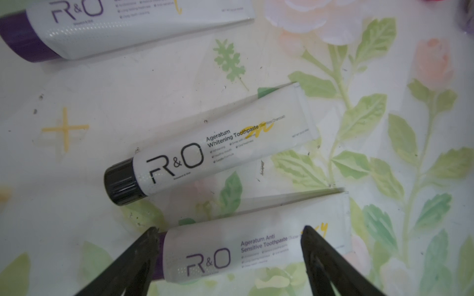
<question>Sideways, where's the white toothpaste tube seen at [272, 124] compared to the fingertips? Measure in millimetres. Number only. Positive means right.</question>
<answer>29</answer>
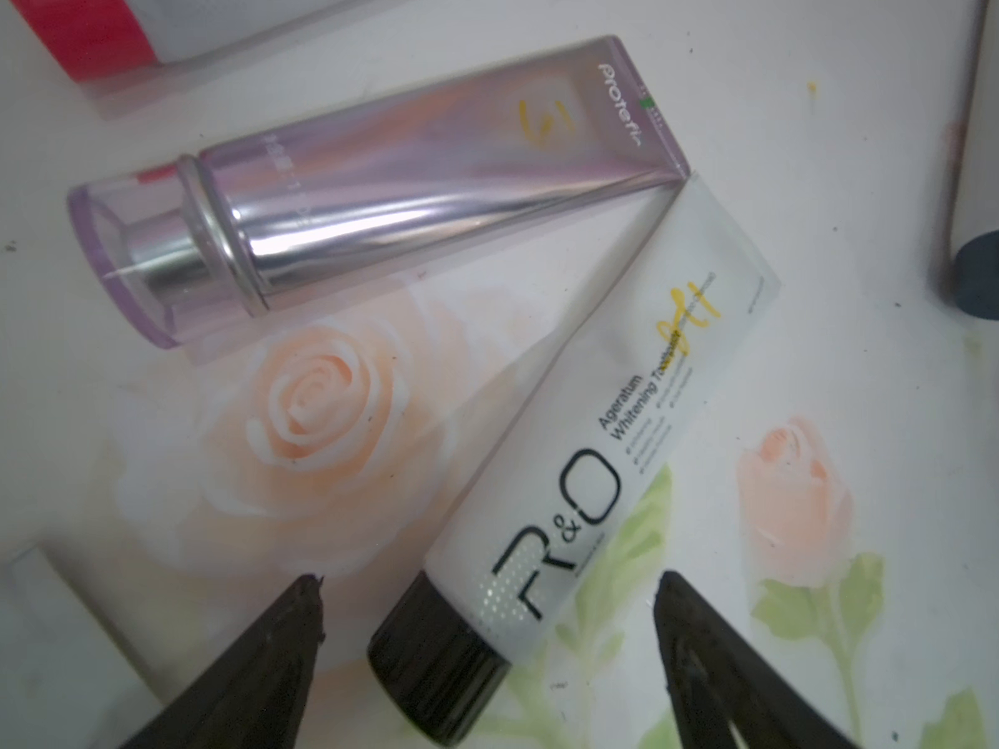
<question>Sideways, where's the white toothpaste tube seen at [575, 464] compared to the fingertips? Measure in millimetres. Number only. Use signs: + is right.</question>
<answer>19</answer>
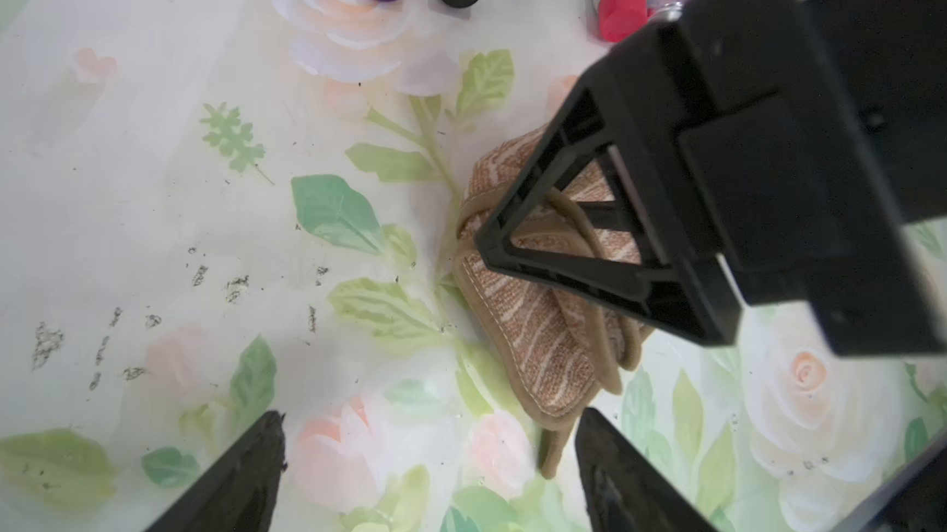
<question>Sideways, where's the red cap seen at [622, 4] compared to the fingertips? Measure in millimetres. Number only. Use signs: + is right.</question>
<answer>111</answer>
